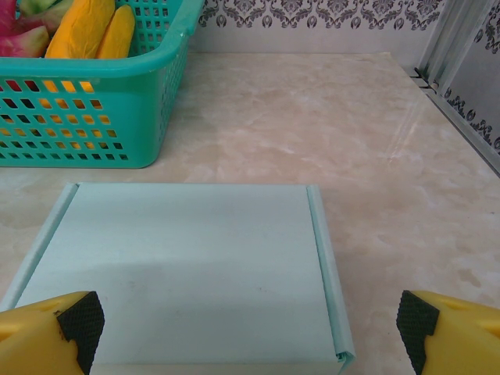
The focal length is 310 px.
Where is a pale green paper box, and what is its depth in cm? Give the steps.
Pixel: (188, 266)
Edge pixels: (14, 278), (338, 278)
Apparent size = 338 - 14 = 324 px
Physical size ≈ 15.4 cm
Depth = focal length * physical size / apparent size = 310 * 15.4 / 324 = 14.7 cm
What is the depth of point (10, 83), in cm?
17.6
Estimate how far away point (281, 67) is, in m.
0.40
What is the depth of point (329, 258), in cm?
15.3
